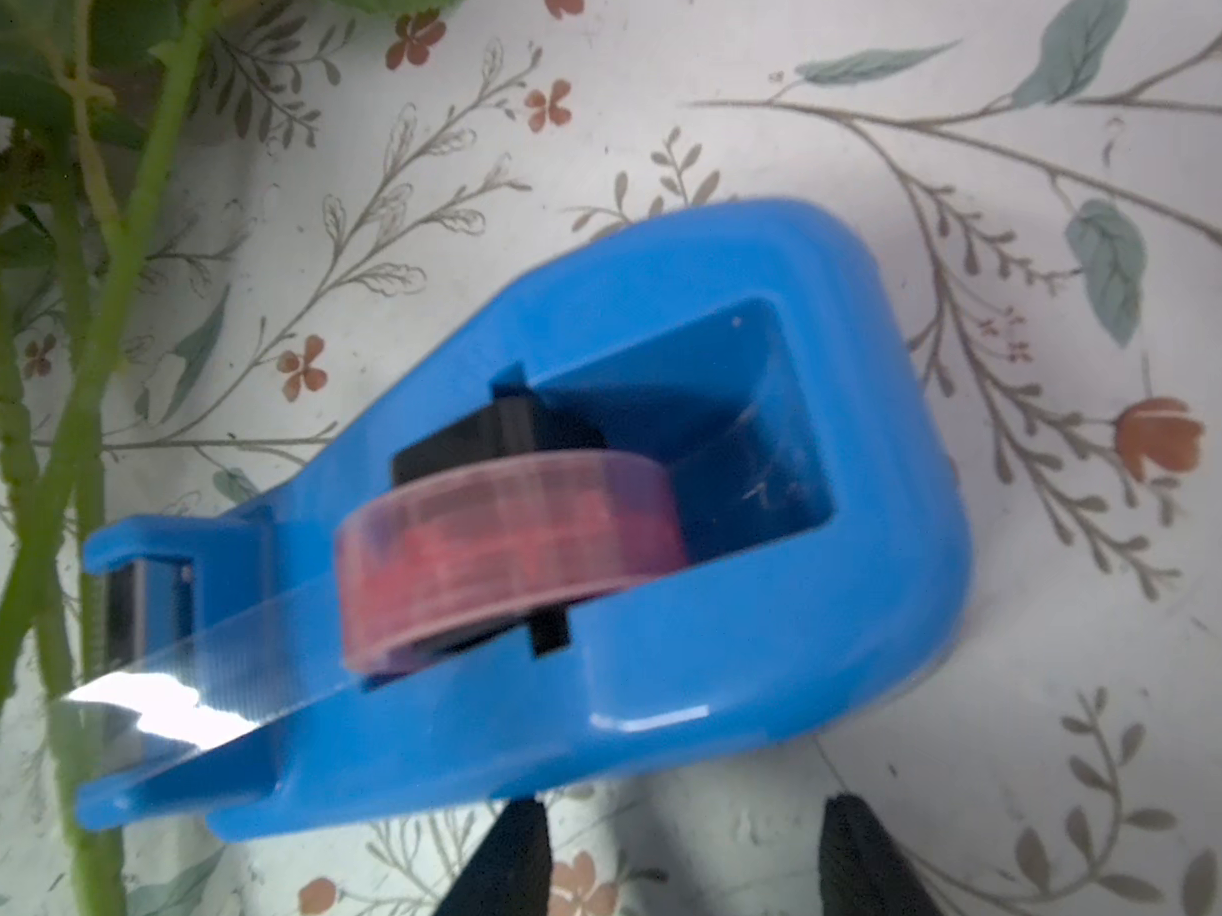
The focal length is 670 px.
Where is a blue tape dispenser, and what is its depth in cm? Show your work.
Location: (683, 379)
Opposite edges: (445, 342), (550, 788)
Span in pixels = sqrt((550 - 445)^2 + (788 - 342)^2) = 458 px
Real span ≈ 5.8 cm
Depth = focal length * real span / span in pixels = 670 * 5.8 / 458 = 8.5 cm
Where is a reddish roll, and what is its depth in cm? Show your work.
Location: (489, 541)
Opposite edges: (340, 602), (668, 480)
Span in pixels = sqrt((668 - 340)^2 + (602 - 480)^2) = 350 px
Real span ≈ 4.4 cm
Depth = focal length * real span / span in pixels = 670 * 4.4 / 350 = 8.4 cm
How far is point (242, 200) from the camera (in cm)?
16.6
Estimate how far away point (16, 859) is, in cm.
14.0
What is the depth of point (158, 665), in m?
0.10
